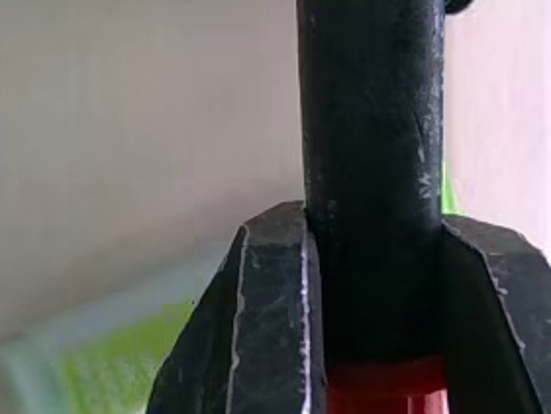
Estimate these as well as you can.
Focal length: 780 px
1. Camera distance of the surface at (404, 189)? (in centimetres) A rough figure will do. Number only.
9
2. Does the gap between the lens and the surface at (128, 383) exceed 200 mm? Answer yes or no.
No.
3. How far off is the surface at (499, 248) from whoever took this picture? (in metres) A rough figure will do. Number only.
0.08
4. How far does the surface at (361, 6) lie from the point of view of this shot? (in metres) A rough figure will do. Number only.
0.08
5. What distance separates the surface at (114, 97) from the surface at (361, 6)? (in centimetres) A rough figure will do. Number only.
7
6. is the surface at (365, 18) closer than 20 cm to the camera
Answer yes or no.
Yes.
